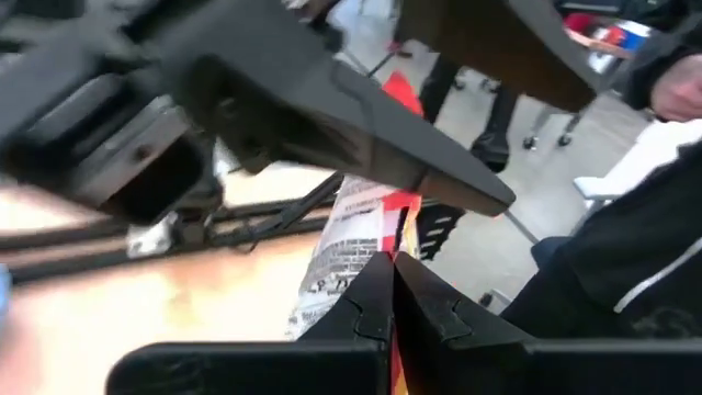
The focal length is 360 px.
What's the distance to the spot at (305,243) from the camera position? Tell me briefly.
Looks like 62.6 cm.
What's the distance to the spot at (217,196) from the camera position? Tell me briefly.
Looks like 52.2 cm.
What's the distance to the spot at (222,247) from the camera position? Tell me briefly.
Looks like 56.8 cm.
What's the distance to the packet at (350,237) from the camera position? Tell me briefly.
Looks like 10.9 cm.
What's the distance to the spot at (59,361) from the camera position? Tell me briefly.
Looks like 39.2 cm.
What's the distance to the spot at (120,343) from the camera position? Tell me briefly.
Looks like 42.2 cm.
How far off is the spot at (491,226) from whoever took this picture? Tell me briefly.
Its depth is about 229.4 cm.
